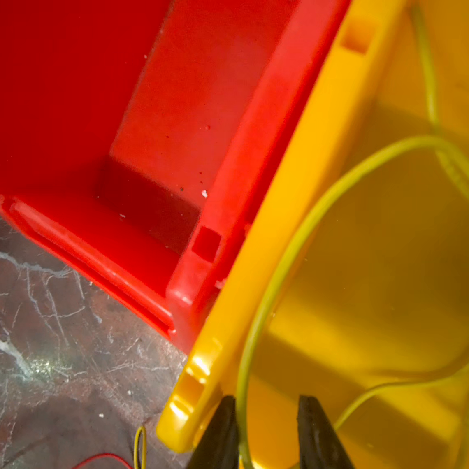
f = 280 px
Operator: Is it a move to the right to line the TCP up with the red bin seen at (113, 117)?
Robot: No.
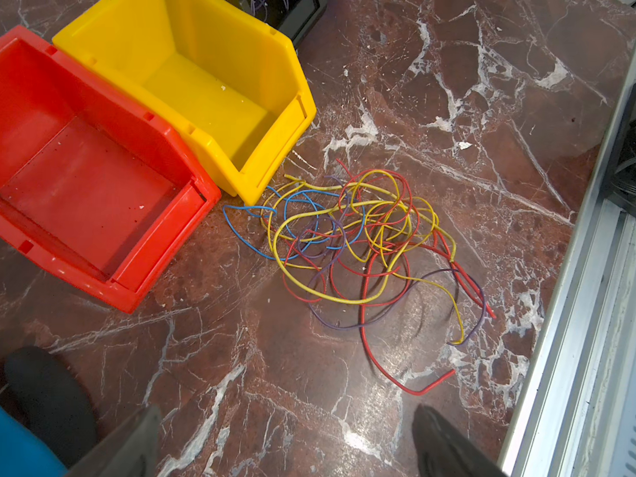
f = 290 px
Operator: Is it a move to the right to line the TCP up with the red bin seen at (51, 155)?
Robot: No.
